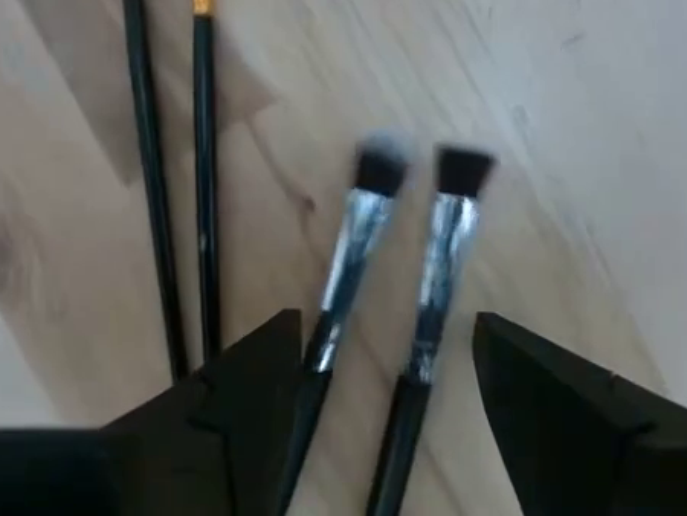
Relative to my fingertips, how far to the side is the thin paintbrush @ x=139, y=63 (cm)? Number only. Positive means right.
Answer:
-5.5
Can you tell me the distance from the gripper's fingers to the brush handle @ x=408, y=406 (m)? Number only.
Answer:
0.018
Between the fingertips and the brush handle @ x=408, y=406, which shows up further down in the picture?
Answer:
the brush handle @ x=408, y=406
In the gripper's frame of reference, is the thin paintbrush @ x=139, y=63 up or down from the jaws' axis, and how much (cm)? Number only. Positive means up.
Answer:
5.5
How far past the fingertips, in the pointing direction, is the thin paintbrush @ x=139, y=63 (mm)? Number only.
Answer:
20
